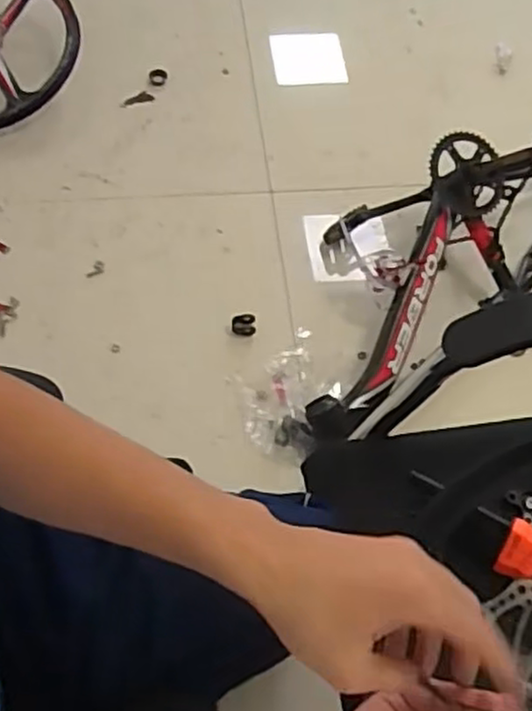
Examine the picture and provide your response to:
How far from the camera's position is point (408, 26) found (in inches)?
70.80

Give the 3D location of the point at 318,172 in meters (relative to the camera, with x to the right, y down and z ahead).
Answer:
(0.118, -0.412, 1.567)

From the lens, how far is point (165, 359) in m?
1.256

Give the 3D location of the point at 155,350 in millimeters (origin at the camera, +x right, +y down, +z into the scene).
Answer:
(-200, -9, 1261)

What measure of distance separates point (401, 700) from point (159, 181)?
3.830ft

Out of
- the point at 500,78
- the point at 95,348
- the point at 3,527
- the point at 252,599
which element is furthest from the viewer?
the point at 500,78

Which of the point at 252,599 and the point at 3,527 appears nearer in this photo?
the point at 252,599

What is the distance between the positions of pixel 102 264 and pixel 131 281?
6.7 centimetres

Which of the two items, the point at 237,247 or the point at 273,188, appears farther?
the point at 273,188

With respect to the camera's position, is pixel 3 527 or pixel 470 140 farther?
pixel 470 140

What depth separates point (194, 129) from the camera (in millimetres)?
1508

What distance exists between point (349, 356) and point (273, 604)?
2.937 feet

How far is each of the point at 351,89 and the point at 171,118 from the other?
527 millimetres

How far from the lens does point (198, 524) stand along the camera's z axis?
390 mm

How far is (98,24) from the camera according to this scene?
1.617 metres

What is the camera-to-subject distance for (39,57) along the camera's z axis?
5.533ft

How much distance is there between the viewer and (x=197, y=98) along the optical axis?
5.088ft

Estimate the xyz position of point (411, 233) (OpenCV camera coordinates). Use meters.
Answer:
(0.302, -0.255, 1.474)

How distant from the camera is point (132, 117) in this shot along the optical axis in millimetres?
1516

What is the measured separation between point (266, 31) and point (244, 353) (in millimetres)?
1084

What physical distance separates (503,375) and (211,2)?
1133mm

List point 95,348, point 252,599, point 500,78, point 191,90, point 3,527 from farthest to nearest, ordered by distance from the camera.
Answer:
point 500,78 > point 191,90 > point 95,348 > point 3,527 > point 252,599

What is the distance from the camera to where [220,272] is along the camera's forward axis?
4.373ft
